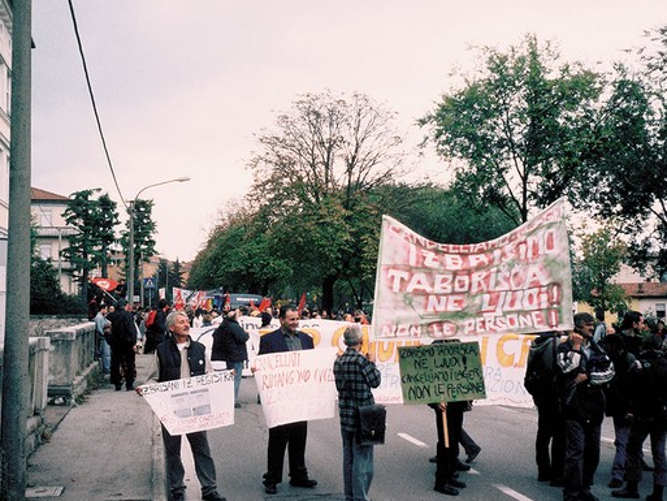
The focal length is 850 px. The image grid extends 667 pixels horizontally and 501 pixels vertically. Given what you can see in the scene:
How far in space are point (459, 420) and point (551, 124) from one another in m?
30.7

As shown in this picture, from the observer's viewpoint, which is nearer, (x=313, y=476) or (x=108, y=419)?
(x=313, y=476)

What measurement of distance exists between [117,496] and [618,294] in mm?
49150

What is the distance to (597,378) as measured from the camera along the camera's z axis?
27.7ft

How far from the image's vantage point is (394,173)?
50.4m

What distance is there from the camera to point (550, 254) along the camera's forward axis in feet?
29.2

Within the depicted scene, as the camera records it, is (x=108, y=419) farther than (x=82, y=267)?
No

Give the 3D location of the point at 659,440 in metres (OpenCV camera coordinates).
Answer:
(3.37, 1.96, 8.74)

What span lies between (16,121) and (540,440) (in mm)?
6451

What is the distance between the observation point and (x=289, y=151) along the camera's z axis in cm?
4843

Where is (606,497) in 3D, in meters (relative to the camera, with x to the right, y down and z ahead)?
(2.80, 2.54, 8.67)

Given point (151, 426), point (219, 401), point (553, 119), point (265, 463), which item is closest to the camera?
point (219, 401)

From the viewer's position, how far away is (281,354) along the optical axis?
29.5 ft

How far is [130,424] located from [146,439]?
145cm

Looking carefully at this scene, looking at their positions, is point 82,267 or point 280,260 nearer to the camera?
point 280,260

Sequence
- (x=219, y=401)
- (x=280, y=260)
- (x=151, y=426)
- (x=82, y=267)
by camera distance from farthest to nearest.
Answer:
(x=82, y=267) > (x=280, y=260) > (x=151, y=426) > (x=219, y=401)

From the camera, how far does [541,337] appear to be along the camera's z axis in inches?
377

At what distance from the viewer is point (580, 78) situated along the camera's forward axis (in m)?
37.8

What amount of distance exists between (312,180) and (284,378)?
40229 mm

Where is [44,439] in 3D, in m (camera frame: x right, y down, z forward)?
(-3.81, 2.49, 11.19)

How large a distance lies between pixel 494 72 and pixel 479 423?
28.0 meters

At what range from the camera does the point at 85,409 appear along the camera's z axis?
1455 centimetres

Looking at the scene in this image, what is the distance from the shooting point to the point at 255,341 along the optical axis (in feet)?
68.3
